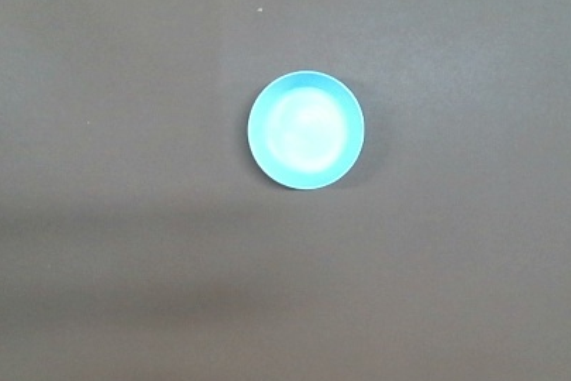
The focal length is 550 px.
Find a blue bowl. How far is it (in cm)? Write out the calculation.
Location: (305, 126)
Edges: (305, 71), (305, 188)
Apparent span = 188 − 71 = 117 px
Real span ≈ 12.3 cm
Distance = focal length × real span / apparent span = 550 × 12.3 / 117 = 57.8 cm
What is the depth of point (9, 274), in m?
0.65
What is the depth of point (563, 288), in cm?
62.4
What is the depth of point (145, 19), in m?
0.58
